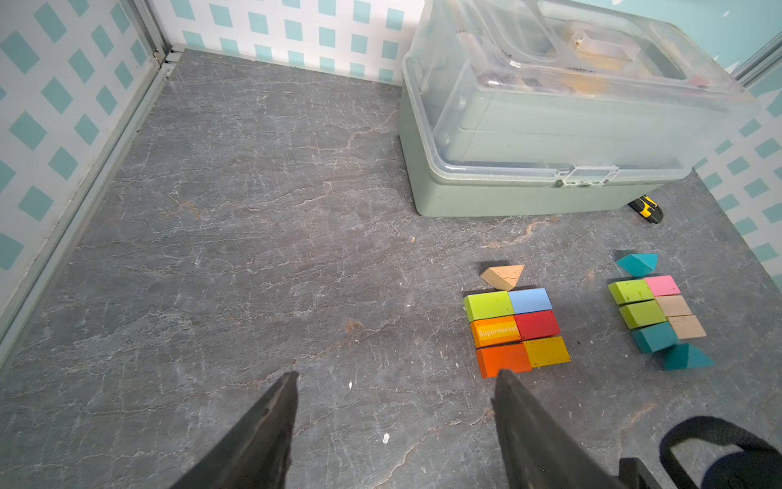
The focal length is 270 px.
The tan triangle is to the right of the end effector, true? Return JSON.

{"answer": true}

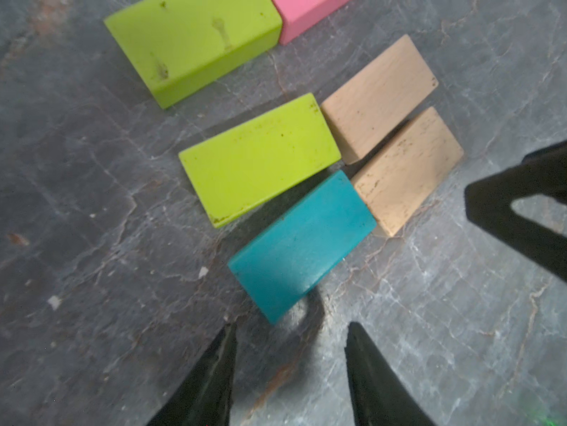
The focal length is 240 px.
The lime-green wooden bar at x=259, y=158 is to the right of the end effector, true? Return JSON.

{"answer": false}

